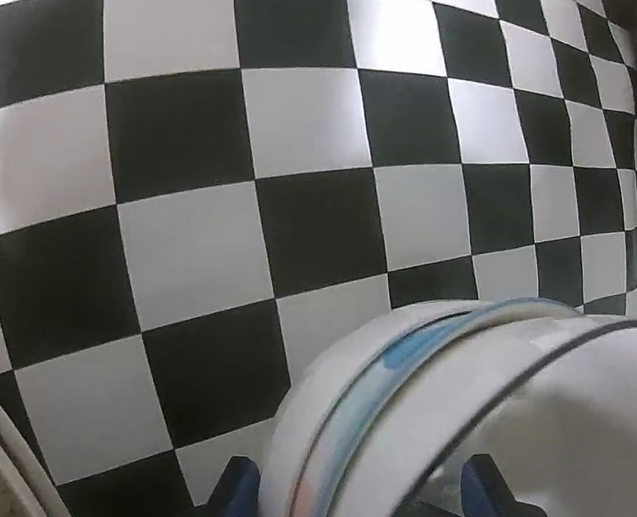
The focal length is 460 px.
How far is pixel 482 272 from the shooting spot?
188 mm

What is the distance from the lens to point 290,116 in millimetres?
150

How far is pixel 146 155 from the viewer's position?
5.13 inches

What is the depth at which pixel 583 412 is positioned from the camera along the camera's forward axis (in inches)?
4.96

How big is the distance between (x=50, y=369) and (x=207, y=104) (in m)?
0.095

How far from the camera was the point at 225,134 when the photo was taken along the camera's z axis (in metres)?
0.141

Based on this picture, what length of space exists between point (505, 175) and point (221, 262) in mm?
132

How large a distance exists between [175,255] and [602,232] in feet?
0.766

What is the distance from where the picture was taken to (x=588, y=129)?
0.226 m

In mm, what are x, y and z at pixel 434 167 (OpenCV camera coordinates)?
(46, -38, 176)

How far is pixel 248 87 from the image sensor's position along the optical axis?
143 millimetres

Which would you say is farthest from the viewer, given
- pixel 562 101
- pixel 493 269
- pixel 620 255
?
pixel 620 255

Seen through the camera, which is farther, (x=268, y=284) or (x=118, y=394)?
(x=268, y=284)

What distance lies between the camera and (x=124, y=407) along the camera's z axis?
12.6cm

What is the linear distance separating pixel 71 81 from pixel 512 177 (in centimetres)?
18.3

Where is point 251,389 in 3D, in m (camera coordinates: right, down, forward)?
(-0.023, 0.043, 0.145)

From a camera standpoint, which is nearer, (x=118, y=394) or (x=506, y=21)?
(x=118, y=394)

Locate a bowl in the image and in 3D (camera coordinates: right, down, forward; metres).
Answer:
(615,447), at (0.099, 0.060, 0.118)
